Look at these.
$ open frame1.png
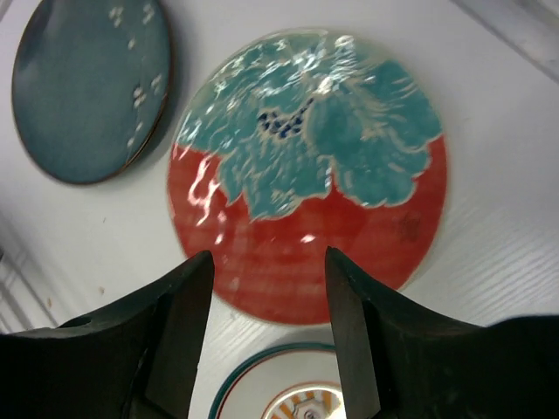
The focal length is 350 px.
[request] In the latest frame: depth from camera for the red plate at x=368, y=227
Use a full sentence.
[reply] The estimated depth of the red plate at x=368, y=227 from the camera is 242 mm.
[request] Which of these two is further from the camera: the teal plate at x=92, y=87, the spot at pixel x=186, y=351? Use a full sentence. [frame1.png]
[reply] When the teal plate at x=92, y=87 and the spot at pixel x=186, y=351 are compared by camera distance, the farther is the teal plate at x=92, y=87.
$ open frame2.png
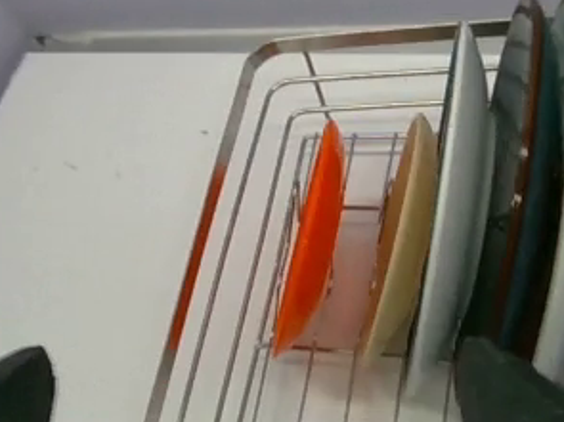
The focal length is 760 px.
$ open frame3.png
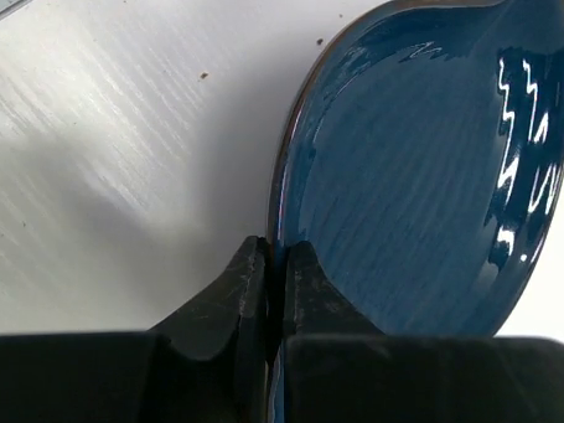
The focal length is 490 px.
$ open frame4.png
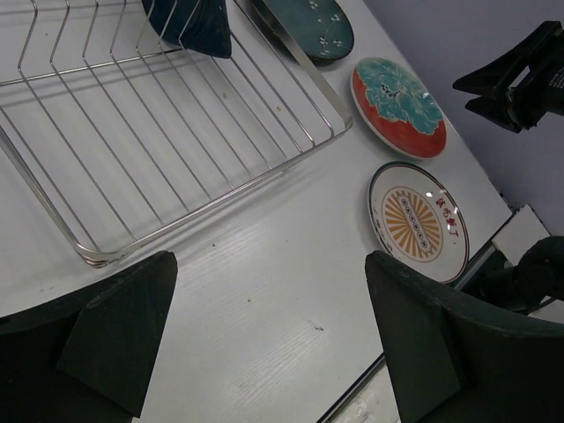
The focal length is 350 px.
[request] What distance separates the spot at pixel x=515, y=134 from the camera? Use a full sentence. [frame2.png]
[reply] From the lens, the spot at pixel x=515, y=134 is about 312 mm away.
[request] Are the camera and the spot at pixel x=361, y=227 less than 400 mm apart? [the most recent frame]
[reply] no
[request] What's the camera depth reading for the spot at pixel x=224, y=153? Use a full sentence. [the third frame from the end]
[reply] Relative to the camera, the spot at pixel x=224, y=153 sits at a depth of 596 mm.
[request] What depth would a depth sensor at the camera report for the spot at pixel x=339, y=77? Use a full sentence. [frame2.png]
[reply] Seen from the camera, the spot at pixel x=339, y=77 lies at a depth of 602 mm.
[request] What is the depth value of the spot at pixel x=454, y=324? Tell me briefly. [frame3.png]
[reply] The depth of the spot at pixel x=454, y=324 is 190 mm.
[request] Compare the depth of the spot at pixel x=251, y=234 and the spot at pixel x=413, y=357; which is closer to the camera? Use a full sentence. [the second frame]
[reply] Depth-wise, of the spot at pixel x=251, y=234 and the spot at pixel x=413, y=357, the nearer is the spot at pixel x=413, y=357.
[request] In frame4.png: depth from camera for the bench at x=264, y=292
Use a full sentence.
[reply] The distance between the lens and the bench at x=264, y=292 is 372 mm.
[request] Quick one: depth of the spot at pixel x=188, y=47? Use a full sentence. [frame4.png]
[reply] Along the camera's viewing axis, the spot at pixel x=188, y=47 is 413 mm out.
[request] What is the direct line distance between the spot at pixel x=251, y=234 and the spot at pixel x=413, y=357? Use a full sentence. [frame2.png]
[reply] The estimated distance from the spot at pixel x=413, y=357 to the spot at pixel x=251, y=234 is 255 mm.
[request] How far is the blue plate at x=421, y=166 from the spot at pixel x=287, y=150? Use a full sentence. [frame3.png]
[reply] The blue plate at x=421, y=166 and the spot at pixel x=287, y=150 are 66 mm apart.
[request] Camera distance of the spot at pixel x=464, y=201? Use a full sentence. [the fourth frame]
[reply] The camera is separated from the spot at pixel x=464, y=201 by 614 mm.
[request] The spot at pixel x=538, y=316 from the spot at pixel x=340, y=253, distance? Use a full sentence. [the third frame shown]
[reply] The segment joining the spot at pixel x=538, y=316 and the spot at pixel x=340, y=253 has a length of 171 mm.
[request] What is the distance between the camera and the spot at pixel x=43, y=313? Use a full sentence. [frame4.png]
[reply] The camera sees the spot at pixel x=43, y=313 at a depth of 78 mm.
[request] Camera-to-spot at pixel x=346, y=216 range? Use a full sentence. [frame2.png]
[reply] As far as I can tell, the spot at pixel x=346, y=216 is 555 mm from the camera.
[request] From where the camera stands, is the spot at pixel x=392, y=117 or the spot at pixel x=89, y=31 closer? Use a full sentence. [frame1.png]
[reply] In the comparison between the spot at pixel x=392, y=117 and the spot at pixel x=89, y=31, the closer to the camera is the spot at pixel x=392, y=117.
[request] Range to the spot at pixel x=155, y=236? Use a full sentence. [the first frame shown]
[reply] The distance from the camera to the spot at pixel x=155, y=236 is 323 mm.
